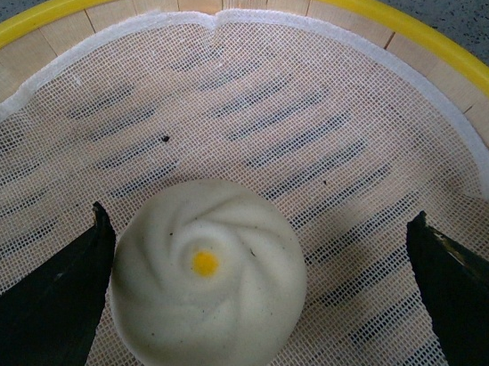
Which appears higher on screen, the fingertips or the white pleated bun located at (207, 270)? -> In the photo, the fingertips appear higher than the white pleated bun located at (207, 270).
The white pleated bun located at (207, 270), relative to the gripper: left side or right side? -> Confirmed: left.
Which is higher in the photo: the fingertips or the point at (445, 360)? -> The fingertips are higher in the photo.
